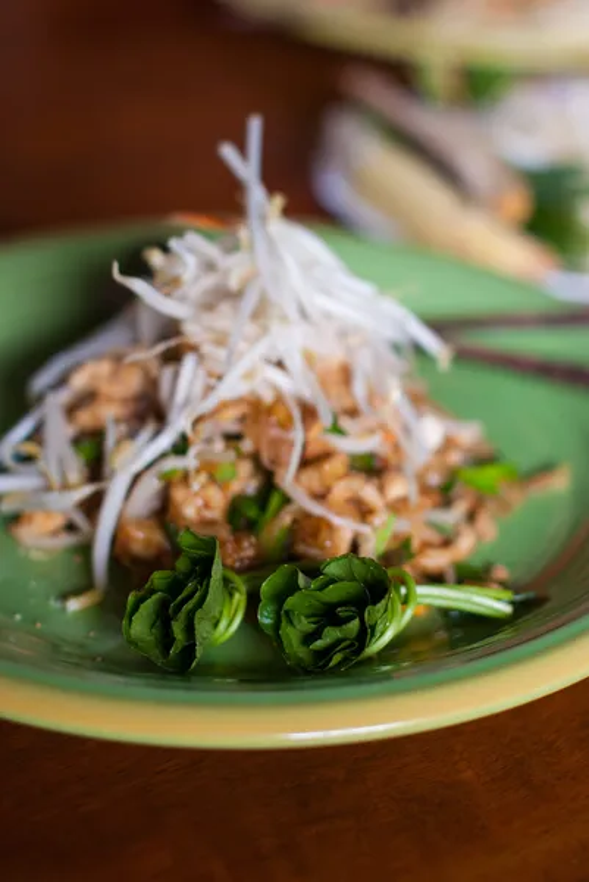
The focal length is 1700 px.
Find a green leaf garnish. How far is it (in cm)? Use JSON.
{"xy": [356, 610], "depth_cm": 50.8}
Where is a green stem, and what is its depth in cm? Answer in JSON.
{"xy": [467, 600], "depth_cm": 54.1}
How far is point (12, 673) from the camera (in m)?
0.470
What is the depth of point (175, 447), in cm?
58.7
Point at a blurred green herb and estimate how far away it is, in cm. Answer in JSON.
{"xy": [488, 477], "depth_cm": 62.1}
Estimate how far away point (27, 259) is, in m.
0.681
